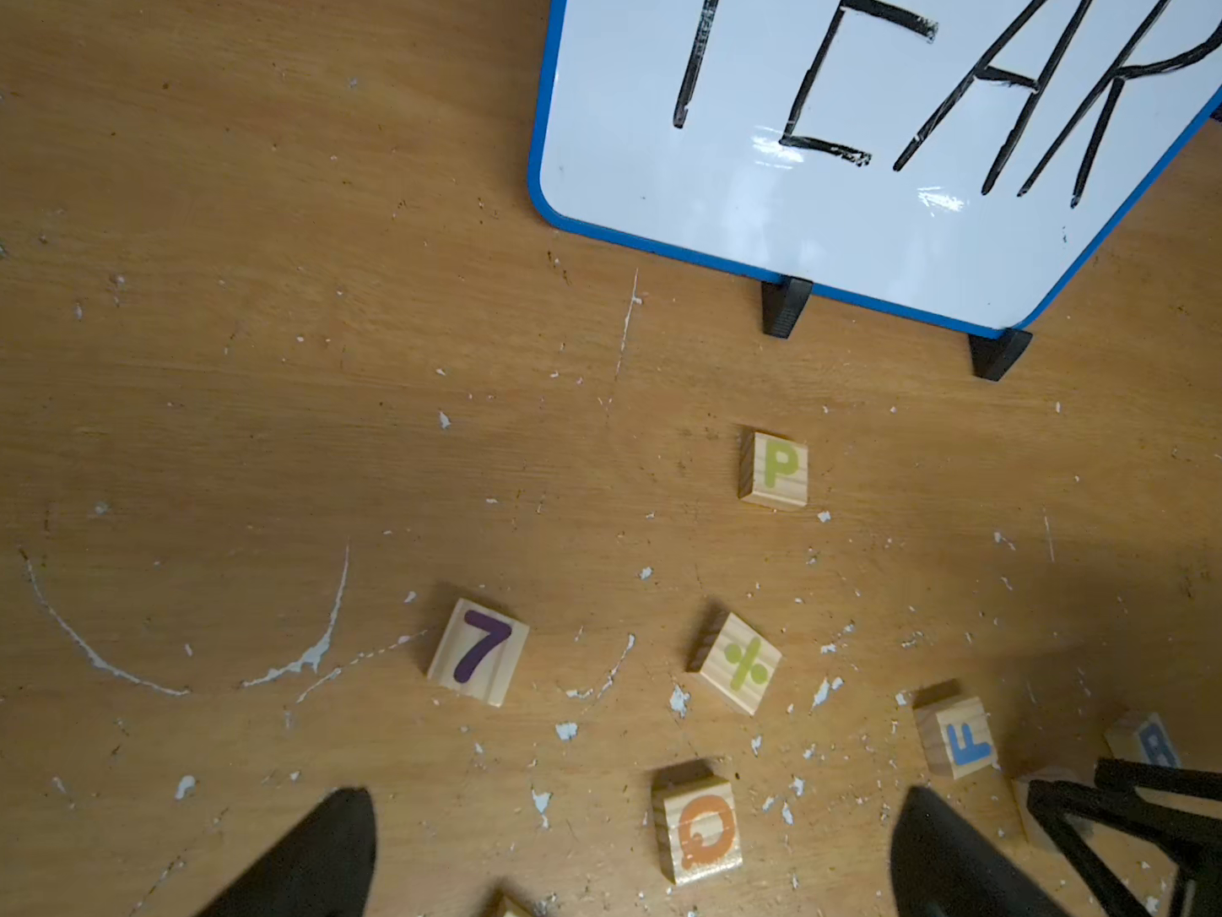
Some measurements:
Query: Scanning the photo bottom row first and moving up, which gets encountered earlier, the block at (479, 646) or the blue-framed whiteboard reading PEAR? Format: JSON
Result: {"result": "the block"}
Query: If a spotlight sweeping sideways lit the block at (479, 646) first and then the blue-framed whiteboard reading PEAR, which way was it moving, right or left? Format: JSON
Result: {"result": "right"}
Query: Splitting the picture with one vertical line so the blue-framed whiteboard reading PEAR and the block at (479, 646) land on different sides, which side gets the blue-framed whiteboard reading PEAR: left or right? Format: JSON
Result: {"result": "right"}
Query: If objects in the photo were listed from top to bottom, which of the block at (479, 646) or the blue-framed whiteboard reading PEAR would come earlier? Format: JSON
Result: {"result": "the blue-framed whiteboard reading PEAR"}
